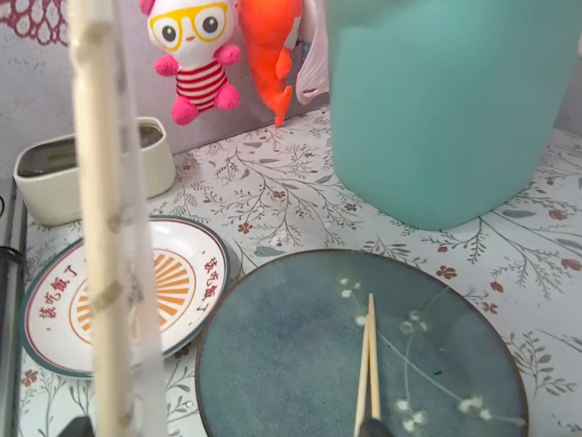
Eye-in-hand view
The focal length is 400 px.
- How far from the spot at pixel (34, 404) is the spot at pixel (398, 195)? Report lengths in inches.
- 15.1 inches.
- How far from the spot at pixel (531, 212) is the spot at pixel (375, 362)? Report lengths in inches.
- 10.8 inches.
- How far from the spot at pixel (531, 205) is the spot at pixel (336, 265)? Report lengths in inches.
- 9.5 inches.
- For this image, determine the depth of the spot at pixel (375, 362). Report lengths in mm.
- 292 millimeters.
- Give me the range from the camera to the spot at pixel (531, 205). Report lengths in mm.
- 472 millimeters.
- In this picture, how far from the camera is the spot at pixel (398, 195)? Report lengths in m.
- 0.439 meters.
